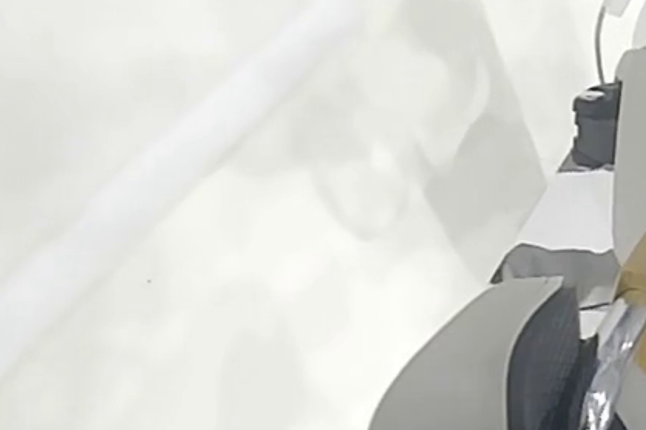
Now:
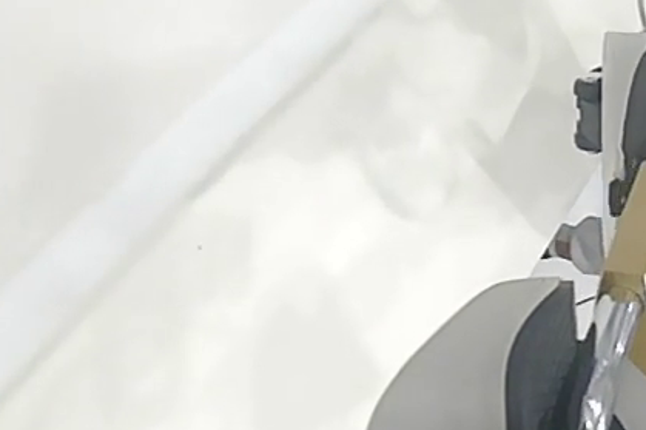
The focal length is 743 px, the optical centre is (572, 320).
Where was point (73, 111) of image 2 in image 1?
[33, 144]
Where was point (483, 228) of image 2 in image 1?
[428, 255]
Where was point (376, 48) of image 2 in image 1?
[329, 82]
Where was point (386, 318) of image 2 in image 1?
[334, 347]
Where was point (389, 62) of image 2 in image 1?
[341, 95]
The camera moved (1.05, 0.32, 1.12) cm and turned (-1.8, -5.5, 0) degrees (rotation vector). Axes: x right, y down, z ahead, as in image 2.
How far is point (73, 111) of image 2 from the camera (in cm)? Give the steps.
Match in image 1: (33, 144)
Lens distortion: too large to triangulate
Estimated depth ≈ 22.1 cm
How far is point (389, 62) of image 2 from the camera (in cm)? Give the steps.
Match in image 1: (341, 95)
Lens distortion: small
With the camera's turn undone = (341, 95) rotated by (1.8, 5.5, 0) degrees = (415, 75)
Parallax in x = 415 − 389 = 26 px
Pixels from centre = 415 − 572 = -157 px
Depth = (focal length × move right − pixels from centre × move ahead) / parallax = (743 × 1.05 − (-157) × 1.12) / 26 = (780.15 − (-175.84)) / 26 = 955.99 / 26 = 36.8 cm
